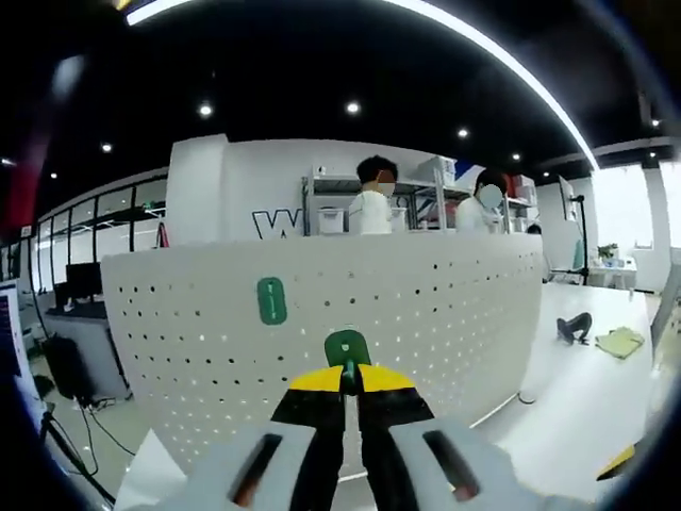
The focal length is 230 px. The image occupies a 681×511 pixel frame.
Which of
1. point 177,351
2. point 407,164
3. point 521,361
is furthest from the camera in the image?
point 407,164

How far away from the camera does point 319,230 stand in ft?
6.86

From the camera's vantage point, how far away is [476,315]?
273 millimetres

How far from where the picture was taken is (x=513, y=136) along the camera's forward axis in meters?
2.57

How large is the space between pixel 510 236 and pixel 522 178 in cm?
497.1

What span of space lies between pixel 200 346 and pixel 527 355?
0.58 m

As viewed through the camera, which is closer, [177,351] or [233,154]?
[177,351]

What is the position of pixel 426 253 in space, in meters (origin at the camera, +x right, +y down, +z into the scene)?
(0.090, -0.008, 0.242)

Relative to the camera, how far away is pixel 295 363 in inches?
8.11

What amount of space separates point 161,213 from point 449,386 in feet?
11.97

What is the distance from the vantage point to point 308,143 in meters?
2.58

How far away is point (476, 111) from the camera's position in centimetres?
221.1

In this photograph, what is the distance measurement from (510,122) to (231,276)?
12.968 ft

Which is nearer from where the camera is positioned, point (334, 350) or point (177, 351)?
point (334, 350)

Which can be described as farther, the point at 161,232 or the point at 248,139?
the point at 248,139

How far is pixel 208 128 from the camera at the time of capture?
2115 mm

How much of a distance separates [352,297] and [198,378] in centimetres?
19.0

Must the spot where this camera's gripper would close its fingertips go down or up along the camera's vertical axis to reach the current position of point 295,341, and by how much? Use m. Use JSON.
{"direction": "down", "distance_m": 0.027}

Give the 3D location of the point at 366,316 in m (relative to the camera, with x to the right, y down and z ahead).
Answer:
(0.021, 0.057, 0.225)

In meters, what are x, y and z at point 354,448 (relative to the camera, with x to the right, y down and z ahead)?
(0.012, 0.259, 0.230)

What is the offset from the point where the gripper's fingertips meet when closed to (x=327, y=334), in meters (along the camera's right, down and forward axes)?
(-0.016, 0.022, 0.090)

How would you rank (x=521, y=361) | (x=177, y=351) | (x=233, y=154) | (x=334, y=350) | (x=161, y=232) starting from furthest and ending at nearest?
(x=233, y=154) → (x=161, y=232) → (x=521, y=361) → (x=177, y=351) → (x=334, y=350)

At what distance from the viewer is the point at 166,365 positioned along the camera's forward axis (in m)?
0.17

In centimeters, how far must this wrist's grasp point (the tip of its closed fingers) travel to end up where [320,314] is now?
9.0

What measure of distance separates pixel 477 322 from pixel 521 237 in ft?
0.59

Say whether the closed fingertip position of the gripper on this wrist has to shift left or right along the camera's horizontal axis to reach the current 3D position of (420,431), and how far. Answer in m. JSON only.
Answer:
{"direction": "right", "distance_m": 0.024}

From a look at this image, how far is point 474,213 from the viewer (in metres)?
1.37
